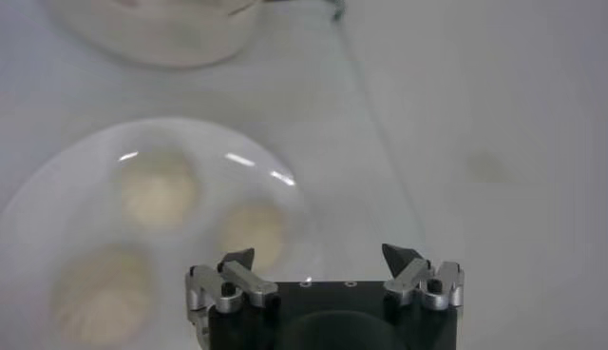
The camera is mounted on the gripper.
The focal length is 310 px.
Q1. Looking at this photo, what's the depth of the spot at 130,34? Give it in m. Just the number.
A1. 0.358

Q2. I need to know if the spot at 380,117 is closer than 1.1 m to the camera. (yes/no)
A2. Yes.

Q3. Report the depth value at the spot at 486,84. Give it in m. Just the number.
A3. 0.385

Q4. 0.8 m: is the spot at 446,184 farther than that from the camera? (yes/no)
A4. No.

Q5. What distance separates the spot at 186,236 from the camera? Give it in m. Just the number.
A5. 0.350

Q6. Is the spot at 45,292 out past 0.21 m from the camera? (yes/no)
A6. Yes.

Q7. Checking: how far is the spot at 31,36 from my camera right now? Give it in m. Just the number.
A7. 0.348

